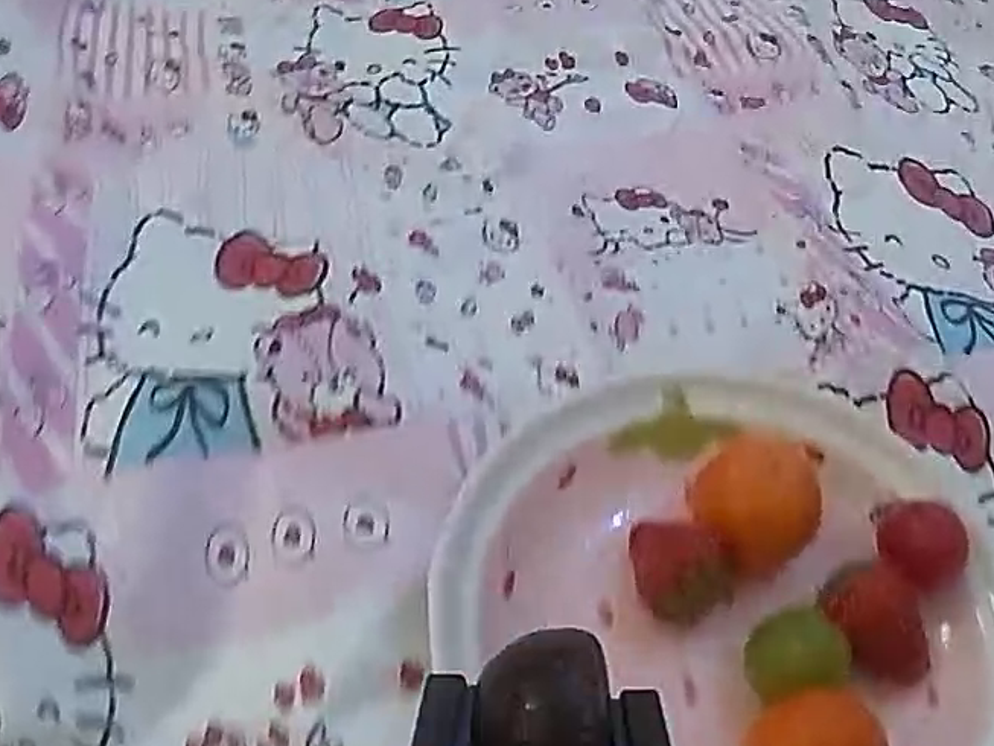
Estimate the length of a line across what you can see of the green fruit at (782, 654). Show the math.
Real size ≈ 3.3 cm
Edges: (742, 665), (845, 638)
Apparent size = √((845 - 742)² + (665 - 638)²) = 106 px
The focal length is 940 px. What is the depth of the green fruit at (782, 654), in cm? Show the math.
Distance from the camera = focal length × real size / apparent size = 940 × 3.3 / 106 = 29.3 cm
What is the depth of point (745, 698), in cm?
28.9
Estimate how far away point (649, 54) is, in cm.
48.3
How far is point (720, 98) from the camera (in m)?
0.46
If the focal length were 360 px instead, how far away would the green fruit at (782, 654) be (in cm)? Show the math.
Distance from the camera = focal length × real size / apparent size = 360 × 3.3 / 106 = 11.2 cm
